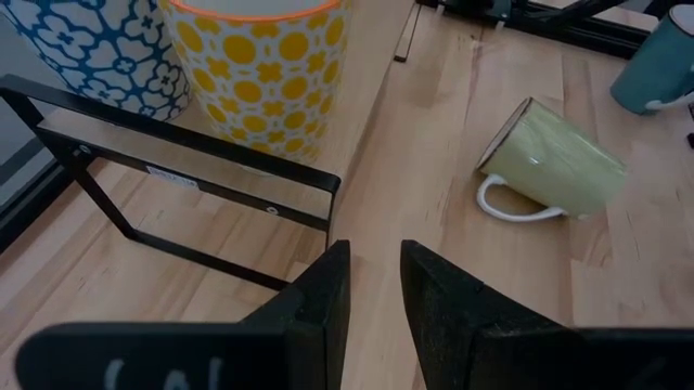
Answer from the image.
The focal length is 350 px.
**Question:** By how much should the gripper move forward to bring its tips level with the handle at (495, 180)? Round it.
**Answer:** 0.27 m

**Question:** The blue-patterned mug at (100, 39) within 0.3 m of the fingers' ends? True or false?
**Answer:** true

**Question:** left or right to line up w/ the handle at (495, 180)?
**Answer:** right

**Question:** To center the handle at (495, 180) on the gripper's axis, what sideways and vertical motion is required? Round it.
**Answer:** right: 0.15 m, then down: 0.06 m

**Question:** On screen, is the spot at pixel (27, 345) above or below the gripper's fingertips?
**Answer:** below

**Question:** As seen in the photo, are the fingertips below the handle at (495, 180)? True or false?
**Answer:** true

